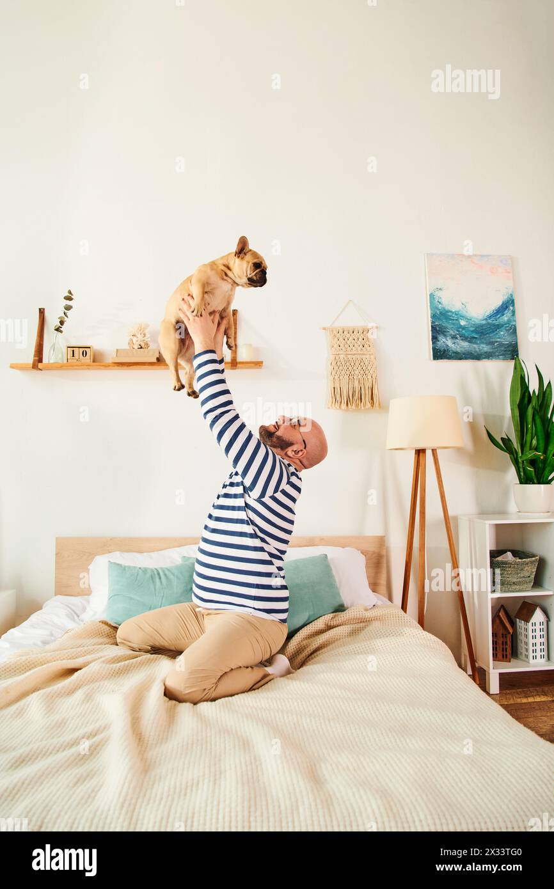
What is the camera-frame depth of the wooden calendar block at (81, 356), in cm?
267.6
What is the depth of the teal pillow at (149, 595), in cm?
211.3
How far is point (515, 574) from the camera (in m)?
2.705
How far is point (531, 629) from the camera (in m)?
2.711
